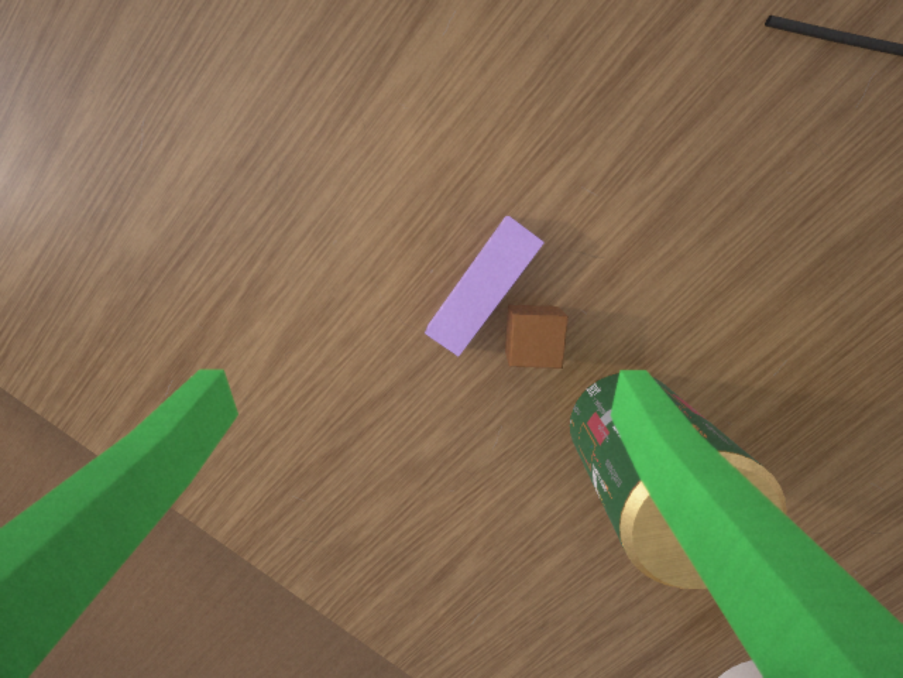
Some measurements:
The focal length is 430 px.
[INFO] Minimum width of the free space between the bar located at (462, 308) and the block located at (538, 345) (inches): 0.4 inches
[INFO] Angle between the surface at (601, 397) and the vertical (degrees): 0°
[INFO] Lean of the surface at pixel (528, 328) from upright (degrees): 90°
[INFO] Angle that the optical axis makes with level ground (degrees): 74°
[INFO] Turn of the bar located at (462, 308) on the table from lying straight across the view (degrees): 55°
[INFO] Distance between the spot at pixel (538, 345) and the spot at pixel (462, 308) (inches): 2.0 inches
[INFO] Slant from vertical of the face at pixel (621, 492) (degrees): 0°
